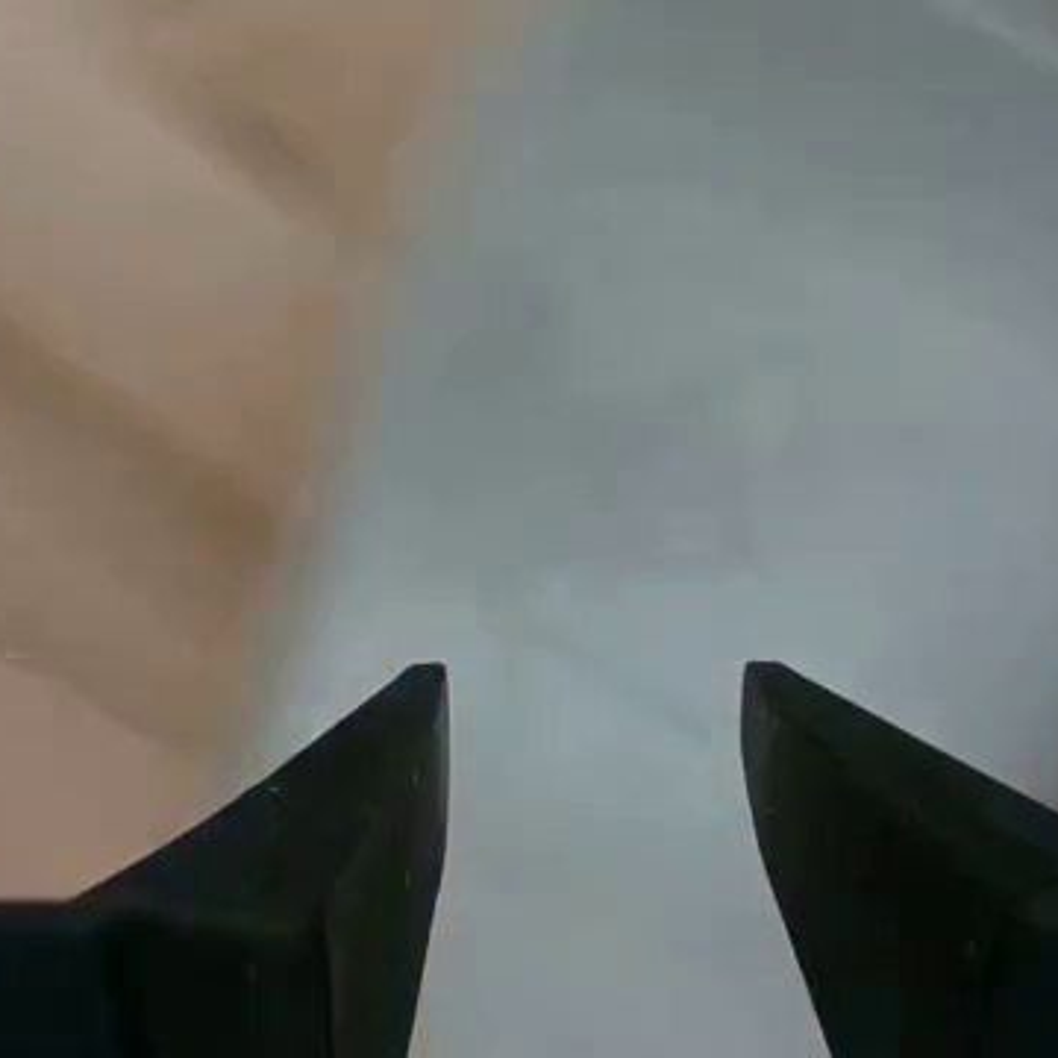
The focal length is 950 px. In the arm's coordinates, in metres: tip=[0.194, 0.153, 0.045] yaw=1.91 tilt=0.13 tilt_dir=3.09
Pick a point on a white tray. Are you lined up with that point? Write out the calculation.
White tray: pixel (818, 386)
Where the gripper would land: (561, 568)
Gap right in the image ≈ 0.043 m
Gap up in the image ≈ 0.032 m
Image right, in the arm's axes = (cos(yaw), sin(yaw)) = (cos(1.91), sin(1.91)) = (-0.333, 0.943)
Image up, in the arm's axes = (-sin(yaw), cos(yaw)) = (-0.943, -0.333)
Move = gap right × image right + gap up × image up = 0.043 × (-0.333, 0.943) + 0.032 × (-0.943, -0.333) = (-0.044, 0.030) m
Goal = tip + move = (0.194, 0.153) + (-0.044, 0.030) = (0.150, 0.183) m
Length of the move = √((-0.044)² + 0.030²) = 0.053 m
Lined up (within 0.02 m)? 0.053 ≥ 0.02, so no
